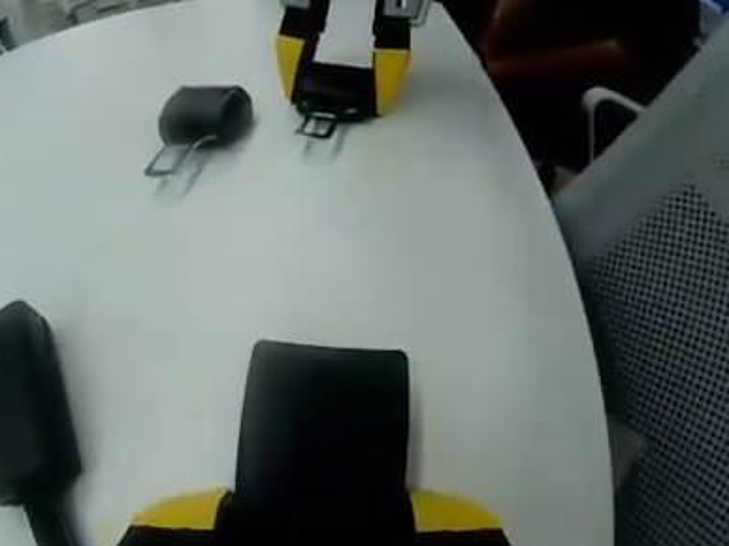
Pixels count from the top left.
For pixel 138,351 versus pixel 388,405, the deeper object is pixel 138,351.
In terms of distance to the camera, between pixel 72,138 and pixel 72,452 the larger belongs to pixel 72,138.
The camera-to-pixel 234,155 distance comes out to 22.2 centimetres.
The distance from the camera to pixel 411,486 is 12.3 centimetres.
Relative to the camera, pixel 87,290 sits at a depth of 15.6 centimetres.
